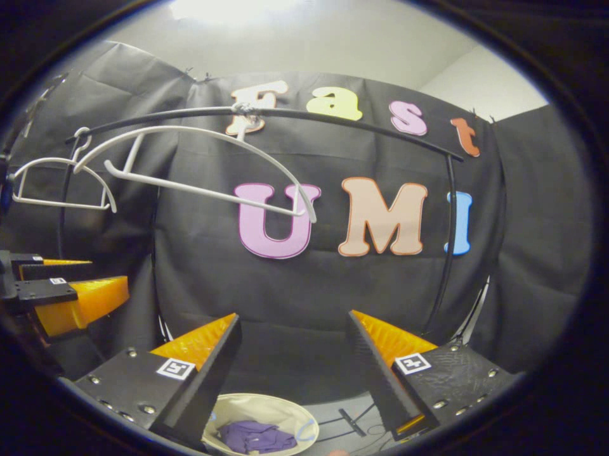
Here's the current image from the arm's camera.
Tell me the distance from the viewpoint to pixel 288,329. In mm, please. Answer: 675 millimeters
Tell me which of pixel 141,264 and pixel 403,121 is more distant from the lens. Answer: Pixel 403,121
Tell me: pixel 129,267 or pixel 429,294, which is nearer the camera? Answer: Pixel 129,267
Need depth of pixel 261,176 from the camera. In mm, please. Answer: 699 millimeters
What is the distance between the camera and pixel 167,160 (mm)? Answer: 605 millimeters
